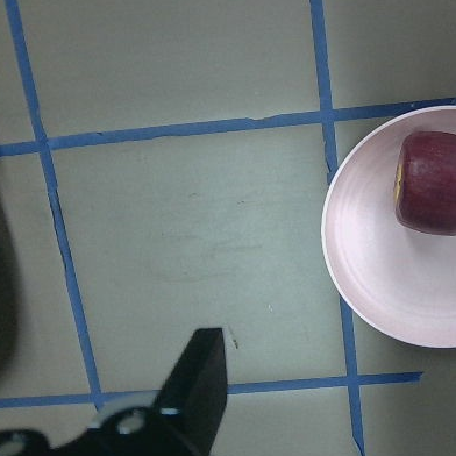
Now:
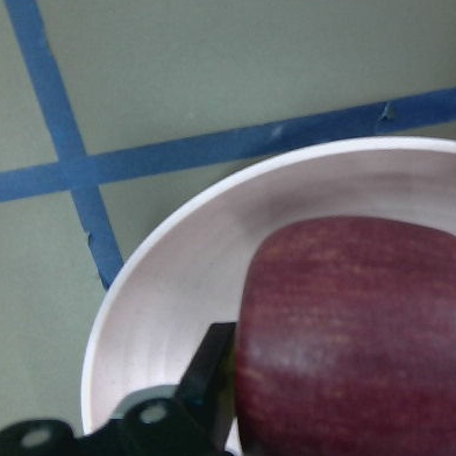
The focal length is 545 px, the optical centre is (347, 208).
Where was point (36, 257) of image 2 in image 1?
[301, 150]
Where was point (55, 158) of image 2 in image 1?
[318, 109]
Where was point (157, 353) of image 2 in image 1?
[351, 190]
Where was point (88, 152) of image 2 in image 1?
[333, 108]
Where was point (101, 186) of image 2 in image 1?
[335, 122]
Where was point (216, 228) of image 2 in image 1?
[386, 137]
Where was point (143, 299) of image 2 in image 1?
[353, 163]
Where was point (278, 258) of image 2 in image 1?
[419, 138]
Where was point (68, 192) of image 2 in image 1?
[320, 123]
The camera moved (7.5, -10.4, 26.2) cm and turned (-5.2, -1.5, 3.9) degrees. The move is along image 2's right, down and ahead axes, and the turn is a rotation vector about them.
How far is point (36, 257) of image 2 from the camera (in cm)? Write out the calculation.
In image 1: (301, 150)
Lens distortion: small
Corrected for the turn = (301, 150) rotated by (5.2, 1.5, -3.9) degrees = (309, 102)
Parallax in x = 309 - 36 = 273 px
Pixels from centre = 309 - 347 = -38 px
Depth = (focal length * move right - pixels from centre * move ahead) / parallax = (545 * 7.5 - (-38) * 26.2) / 273 = (4087.5 - (-995.6)) / 273 = 5083.1 / 273 = 18.6 cm
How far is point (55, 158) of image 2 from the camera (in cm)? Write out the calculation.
In image 1: (318, 109)
Lens distortion: small
Corrected for the turn = (318, 109) rotated by (5.2, 1.5, -3.9) degrees = (323, 59)
Parallax in x = 323 - 55 = 268 px
Pixels from centre = 323 - 347 = -24 px
Depth = (focal length * move right - pixels from centre * move ahead) / parallax = (545 * 7.5 - (-24) * 26.2) / 268 = (4087.5 - (-628.8)) / 268 = 4716.3 / 268 = 17.6 cm
